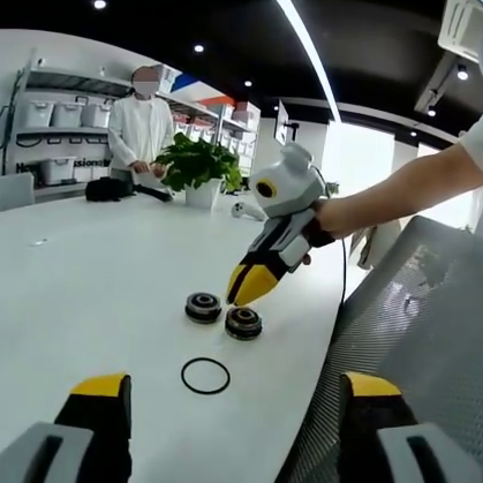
(1) Estimate the small metal wheel at column 203, row 308's real width, not how big it looks in the image.
Solution: 4.2 centimeters
